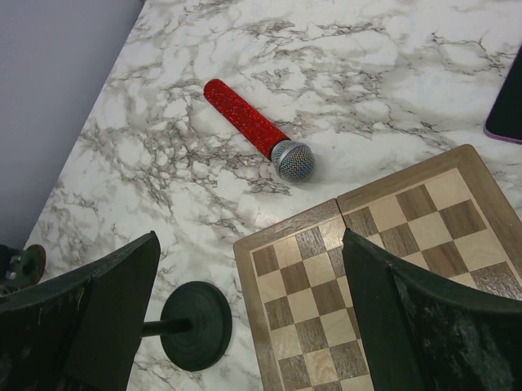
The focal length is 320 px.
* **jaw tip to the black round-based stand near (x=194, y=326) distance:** 31 centimetres
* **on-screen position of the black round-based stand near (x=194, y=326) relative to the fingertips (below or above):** below
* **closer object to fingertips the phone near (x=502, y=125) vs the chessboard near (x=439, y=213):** the chessboard
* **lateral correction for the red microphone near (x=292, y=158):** right: 4 centimetres
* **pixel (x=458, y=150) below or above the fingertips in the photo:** above
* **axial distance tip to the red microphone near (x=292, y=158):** 20 centimetres
